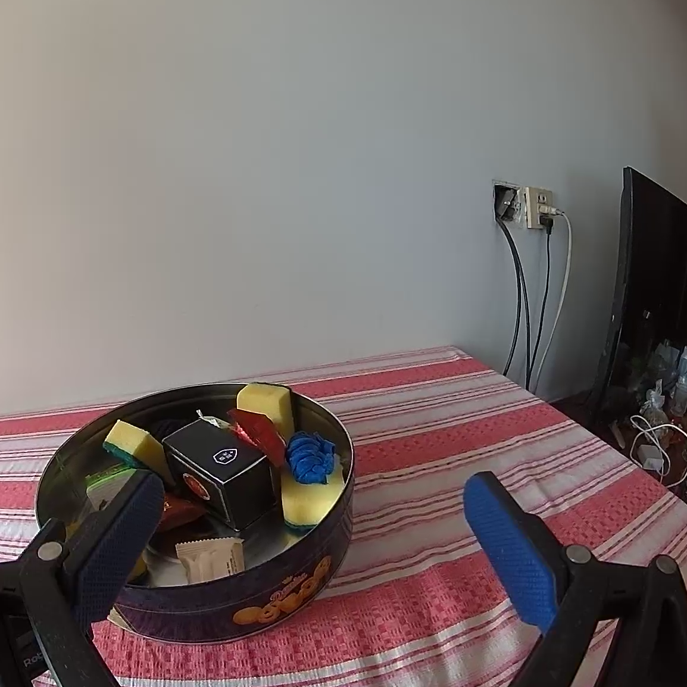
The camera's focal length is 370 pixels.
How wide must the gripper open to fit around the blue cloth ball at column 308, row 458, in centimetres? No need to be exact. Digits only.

4

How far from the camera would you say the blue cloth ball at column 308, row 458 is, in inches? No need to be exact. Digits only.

11

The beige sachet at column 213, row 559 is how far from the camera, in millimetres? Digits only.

234

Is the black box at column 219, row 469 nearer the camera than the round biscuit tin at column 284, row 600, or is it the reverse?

round biscuit tin

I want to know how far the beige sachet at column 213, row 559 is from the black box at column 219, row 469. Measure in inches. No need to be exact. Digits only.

3

